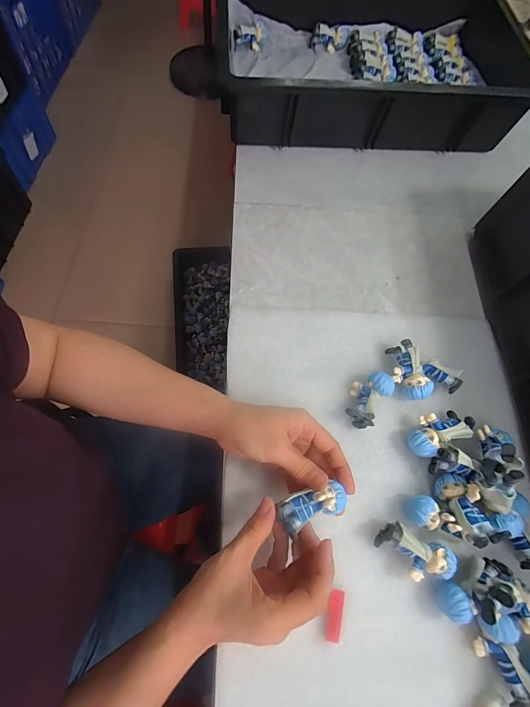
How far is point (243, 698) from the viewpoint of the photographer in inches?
9.85

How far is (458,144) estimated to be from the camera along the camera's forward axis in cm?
53.2

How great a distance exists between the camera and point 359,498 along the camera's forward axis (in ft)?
1.063

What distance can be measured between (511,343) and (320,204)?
291 mm

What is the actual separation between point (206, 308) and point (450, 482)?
0.996 m

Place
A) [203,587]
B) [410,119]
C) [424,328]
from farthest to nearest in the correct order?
[410,119] → [424,328] → [203,587]

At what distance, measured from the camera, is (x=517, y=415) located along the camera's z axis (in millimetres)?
388

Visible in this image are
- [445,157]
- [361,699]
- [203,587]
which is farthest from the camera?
[445,157]

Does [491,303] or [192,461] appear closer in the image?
[491,303]

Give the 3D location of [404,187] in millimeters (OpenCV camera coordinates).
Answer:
(200, -243, 513)

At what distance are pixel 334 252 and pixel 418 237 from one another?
0.124m

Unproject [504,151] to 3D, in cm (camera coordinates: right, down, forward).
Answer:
(37.2, -31.6, 56.4)

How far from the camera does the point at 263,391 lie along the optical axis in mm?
350

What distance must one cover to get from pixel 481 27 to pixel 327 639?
89.3cm

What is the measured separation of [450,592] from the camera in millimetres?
283

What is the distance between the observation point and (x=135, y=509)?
1.598 ft

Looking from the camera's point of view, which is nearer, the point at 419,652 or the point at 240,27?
the point at 419,652

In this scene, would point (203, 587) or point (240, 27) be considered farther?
point (240, 27)

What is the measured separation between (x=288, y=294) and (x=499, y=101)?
0.389 meters

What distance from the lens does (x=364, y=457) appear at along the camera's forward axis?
13.43 inches

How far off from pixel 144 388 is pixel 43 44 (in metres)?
2.295

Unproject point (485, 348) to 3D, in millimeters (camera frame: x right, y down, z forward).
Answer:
(256, -5, 414)

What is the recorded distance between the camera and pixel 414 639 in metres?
0.284
